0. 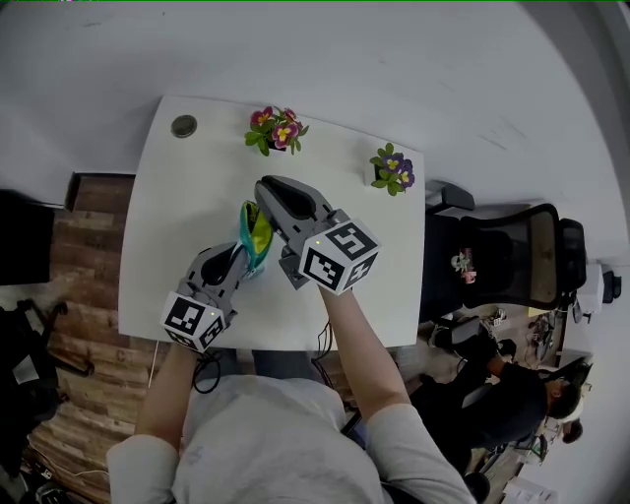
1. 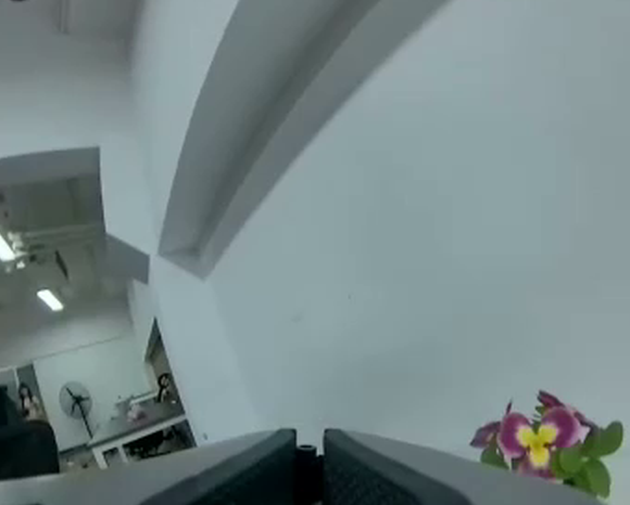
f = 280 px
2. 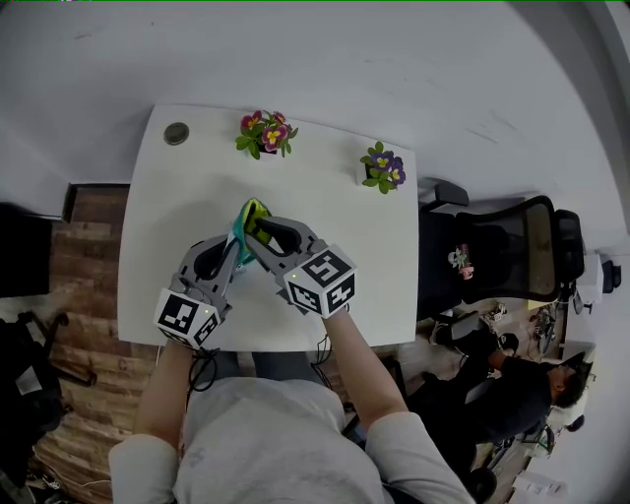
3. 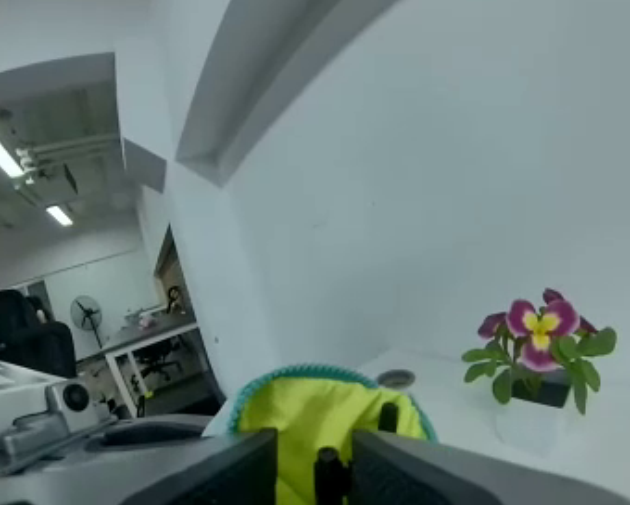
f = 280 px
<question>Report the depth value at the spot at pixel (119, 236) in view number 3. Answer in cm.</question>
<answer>Estimated at 426.6 cm.</answer>
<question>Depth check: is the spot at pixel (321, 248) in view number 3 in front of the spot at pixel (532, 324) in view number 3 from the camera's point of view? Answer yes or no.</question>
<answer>No.</answer>
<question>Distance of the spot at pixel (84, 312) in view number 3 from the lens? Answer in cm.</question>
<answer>383.4 cm.</answer>
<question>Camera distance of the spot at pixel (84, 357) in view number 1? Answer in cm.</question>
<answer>It's 377.7 cm away.</answer>
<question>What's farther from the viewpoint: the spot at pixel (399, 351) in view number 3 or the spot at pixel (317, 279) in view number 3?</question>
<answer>The more distant is the spot at pixel (317, 279) in view number 3.</answer>
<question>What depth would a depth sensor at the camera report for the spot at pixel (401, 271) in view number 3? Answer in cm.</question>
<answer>The spot at pixel (401, 271) in view number 3 sits about 48.3 cm away.</answer>
